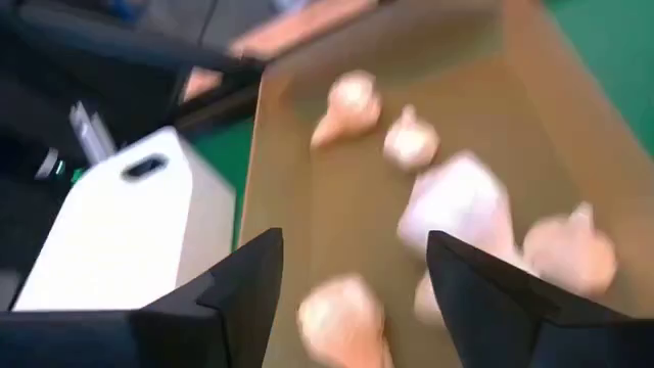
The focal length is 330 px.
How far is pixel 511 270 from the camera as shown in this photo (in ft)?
0.254

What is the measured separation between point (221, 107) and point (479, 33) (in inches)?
11.21

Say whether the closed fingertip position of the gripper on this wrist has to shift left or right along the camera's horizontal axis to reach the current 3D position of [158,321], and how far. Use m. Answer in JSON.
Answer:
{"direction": "left", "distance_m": 0.031}

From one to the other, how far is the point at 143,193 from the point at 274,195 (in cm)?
14.0

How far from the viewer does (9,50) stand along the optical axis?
1.042ft

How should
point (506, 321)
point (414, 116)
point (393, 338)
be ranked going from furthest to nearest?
point (414, 116) > point (393, 338) > point (506, 321)

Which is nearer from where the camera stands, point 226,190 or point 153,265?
point 153,265

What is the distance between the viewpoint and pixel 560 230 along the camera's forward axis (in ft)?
0.492

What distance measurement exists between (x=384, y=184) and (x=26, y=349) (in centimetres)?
21.7

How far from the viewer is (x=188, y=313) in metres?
0.056

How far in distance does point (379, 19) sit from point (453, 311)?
23.6 centimetres

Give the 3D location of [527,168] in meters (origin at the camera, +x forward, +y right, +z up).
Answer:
(0.193, 0.117, 0.010)

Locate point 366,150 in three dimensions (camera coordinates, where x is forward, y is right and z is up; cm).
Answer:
(26.4, 3.0, 2.8)

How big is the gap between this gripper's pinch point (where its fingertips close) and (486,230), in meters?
0.076

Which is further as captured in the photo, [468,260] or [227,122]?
[227,122]

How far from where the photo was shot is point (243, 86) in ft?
1.293

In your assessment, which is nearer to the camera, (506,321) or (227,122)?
(506,321)

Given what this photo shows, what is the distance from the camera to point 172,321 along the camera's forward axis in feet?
0.138

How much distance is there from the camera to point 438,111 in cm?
24.7

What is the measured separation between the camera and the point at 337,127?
276 millimetres

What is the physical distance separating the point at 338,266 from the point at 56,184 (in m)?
0.548

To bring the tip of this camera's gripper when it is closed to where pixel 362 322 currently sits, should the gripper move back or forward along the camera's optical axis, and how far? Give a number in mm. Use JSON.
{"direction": "forward", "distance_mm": 62}

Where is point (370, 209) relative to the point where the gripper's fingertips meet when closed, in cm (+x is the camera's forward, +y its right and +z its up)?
(12.6, 1.9, 0.2)

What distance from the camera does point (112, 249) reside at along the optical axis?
0.270m

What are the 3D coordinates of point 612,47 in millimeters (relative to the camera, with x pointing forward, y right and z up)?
(210, 181, 88)

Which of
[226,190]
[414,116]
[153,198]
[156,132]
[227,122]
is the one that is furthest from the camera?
[156,132]

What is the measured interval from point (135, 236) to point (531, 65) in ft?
1.075
